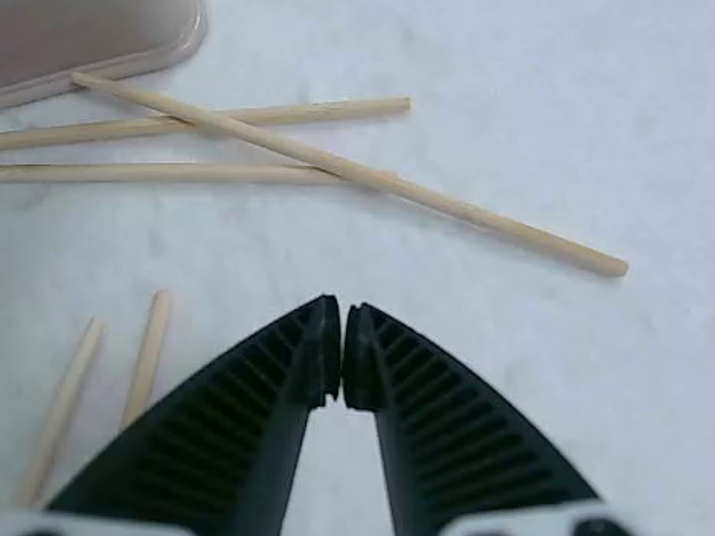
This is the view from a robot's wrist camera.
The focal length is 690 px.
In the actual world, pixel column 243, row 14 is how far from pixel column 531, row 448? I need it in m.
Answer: 0.21m
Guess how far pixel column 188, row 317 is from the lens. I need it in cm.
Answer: 22cm
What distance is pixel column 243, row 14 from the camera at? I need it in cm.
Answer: 25cm
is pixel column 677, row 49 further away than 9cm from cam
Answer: yes
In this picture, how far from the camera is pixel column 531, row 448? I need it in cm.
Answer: 9cm
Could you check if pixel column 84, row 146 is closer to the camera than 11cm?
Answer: no
